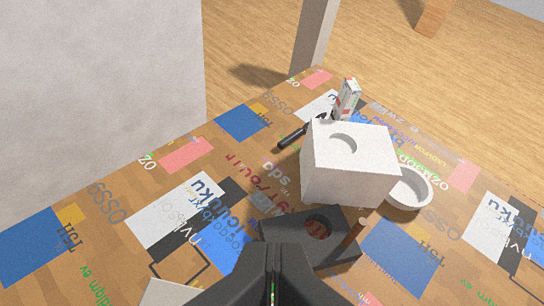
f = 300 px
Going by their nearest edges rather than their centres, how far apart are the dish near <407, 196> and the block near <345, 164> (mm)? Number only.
5
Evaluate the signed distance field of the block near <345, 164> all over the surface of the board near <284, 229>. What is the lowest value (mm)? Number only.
7
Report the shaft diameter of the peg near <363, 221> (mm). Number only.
7
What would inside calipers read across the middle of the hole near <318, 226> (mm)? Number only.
27
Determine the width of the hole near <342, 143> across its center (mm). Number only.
29
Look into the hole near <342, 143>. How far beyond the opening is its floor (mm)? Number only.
5
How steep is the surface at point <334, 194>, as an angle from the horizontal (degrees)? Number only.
90
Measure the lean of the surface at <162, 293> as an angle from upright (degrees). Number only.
90
